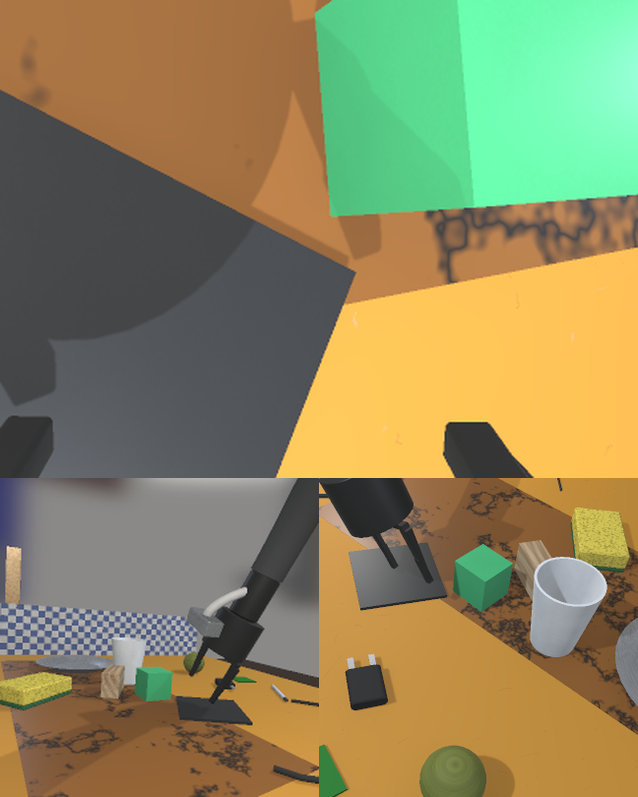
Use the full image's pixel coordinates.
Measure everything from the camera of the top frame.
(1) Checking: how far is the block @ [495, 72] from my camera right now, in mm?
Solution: 107 millimetres
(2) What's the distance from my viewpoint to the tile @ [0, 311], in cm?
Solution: 11.1 centimetres
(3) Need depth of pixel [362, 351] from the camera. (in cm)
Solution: 15.3 centimetres
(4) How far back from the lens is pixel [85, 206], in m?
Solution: 0.118 metres
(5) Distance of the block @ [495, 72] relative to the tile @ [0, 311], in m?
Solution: 0.098 metres
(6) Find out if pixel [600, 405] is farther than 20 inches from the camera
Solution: no
